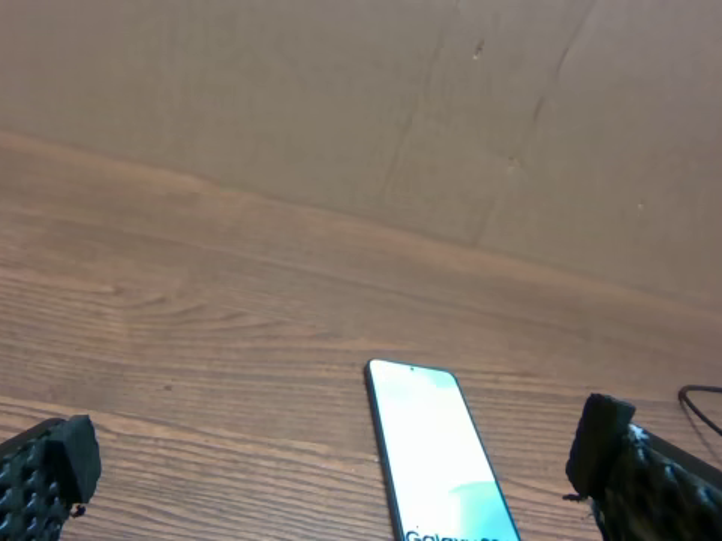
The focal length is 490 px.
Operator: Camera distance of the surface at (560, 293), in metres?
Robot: 0.640
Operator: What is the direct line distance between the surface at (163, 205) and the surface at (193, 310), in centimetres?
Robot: 18.0
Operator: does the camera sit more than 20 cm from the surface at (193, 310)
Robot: yes
